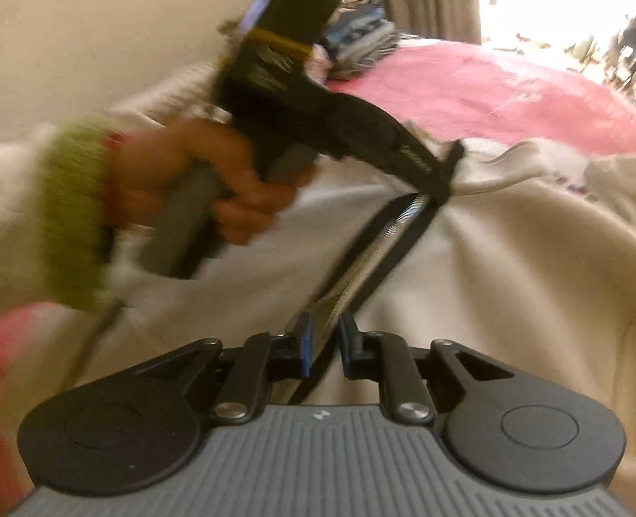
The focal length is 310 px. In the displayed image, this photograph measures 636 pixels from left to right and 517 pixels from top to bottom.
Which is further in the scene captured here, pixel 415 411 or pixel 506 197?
pixel 506 197

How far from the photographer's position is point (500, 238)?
0.589ft

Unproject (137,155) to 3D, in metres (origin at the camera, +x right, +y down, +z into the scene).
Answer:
(-0.092, -0.053, 0.133)

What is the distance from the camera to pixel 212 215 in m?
0.15

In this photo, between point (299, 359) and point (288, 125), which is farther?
point (288, 125)

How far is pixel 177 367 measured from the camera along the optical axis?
77 millimetres

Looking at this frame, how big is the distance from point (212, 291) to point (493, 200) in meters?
0.22

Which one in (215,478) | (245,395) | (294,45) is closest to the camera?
(215,478)

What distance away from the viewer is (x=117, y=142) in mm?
134

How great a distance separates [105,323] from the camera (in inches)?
9.01

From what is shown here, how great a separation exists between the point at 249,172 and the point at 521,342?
164 mm

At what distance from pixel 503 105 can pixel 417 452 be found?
0.48 metres

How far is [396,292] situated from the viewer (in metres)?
0.19

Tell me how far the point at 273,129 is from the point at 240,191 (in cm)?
3.7

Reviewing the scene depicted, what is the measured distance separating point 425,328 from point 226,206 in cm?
12.6

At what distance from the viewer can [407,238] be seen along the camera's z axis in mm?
206

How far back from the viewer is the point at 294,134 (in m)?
0.15

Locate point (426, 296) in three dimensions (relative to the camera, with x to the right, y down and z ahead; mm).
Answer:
(66, 23, 181)

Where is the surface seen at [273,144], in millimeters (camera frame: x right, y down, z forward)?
(-23, -58, 148)

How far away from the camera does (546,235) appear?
0.514 ft

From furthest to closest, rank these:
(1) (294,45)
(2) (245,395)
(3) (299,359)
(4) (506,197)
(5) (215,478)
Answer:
(4) (506,197) > (1) (294,45) > (3) (299,359) > (2) (245,395) > (5) (215,478)

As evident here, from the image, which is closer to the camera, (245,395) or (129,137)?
(245,395)

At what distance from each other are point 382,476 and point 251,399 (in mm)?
34
